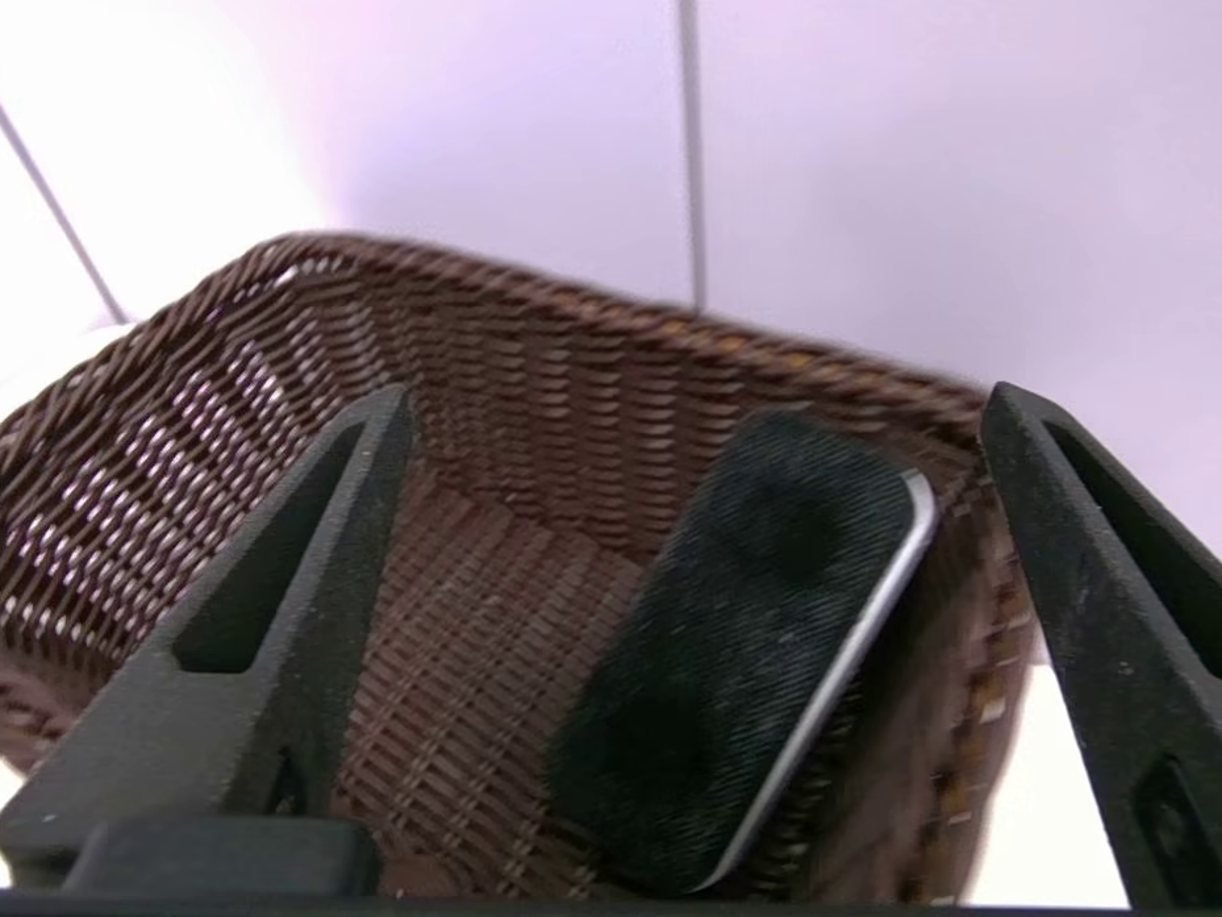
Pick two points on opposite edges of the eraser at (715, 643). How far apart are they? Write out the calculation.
Real size ≈ 6.0 cm
Endpoints: (637, 598), (830, 711)
Size in pixels = √((830 - 637)² + (711 - 598)²) = 224 px
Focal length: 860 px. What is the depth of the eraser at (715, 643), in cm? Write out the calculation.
Depth = focal length · real size / size in pixels = 860 · 6.0 / 224 = 23.0 cm
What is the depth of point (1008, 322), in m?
0.218
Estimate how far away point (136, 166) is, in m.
0.400
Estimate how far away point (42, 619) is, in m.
0.268
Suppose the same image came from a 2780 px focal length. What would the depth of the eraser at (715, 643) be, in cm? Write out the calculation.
Depth = focal length · real size / size in pixels = 2780 · 6.0 / 224 = 74.5 cm
